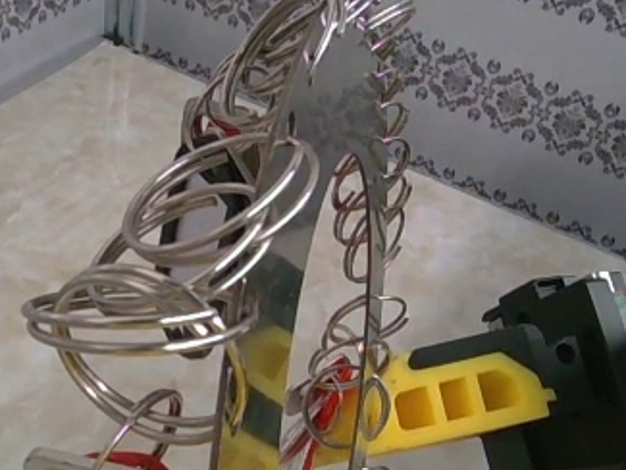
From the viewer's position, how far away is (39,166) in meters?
0.692

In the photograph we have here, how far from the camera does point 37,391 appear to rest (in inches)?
19.88

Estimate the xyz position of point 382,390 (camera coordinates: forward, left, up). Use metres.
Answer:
(0.211, -0.018, -0.043)

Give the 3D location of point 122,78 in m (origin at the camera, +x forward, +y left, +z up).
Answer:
(0.841, 0.215, 0.177)

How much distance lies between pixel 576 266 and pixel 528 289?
527 mm

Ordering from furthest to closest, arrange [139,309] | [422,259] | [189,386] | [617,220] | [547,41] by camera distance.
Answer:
[617,220] > [547,41] > [422,259] > [189,386] > [139,309]

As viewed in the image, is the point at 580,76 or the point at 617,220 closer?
the point at 580,76

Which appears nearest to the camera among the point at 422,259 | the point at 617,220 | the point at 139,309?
the point at 139,309

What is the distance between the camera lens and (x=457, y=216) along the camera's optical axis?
0.768m

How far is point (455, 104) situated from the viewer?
33.19 inches

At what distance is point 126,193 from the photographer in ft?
2.258

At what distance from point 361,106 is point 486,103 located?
2.432 feet

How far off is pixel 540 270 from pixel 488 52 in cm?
23.0

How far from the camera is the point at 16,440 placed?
0.472m

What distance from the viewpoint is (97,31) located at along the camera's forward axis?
93.1cm

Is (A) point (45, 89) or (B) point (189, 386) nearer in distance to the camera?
(B) point (189, 386)

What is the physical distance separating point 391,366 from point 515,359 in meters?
0.034

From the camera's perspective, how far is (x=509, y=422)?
0.212 m

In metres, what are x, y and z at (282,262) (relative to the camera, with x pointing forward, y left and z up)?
(0.085, 0.004, -0.003)

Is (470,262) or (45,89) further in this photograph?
(45,89)

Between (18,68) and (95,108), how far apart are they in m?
0.116

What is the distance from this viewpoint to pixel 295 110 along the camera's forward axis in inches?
3.59

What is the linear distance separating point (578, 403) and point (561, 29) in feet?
2.008
